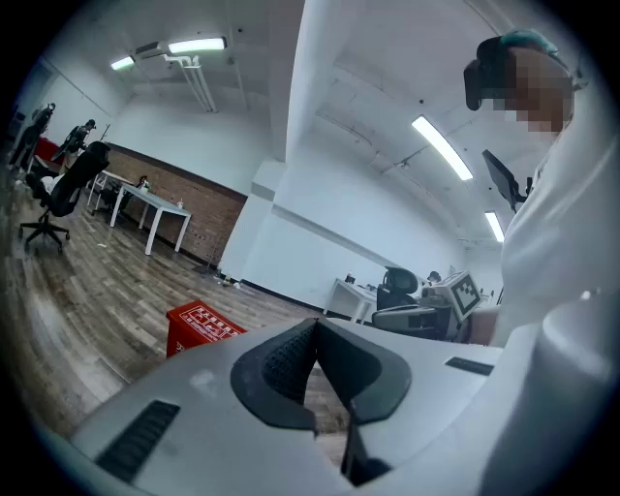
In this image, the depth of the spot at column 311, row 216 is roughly 240 centimeters.
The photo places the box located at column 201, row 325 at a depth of 44 centimeters.
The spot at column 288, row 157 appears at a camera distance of 206 centimeters.
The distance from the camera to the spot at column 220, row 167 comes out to 209 centimeters.
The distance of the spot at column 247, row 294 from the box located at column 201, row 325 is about 170 centimeters.
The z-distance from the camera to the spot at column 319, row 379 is 99 centimeters.
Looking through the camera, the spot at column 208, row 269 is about 212 centimeters away.
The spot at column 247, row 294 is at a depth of 200 centimeters.
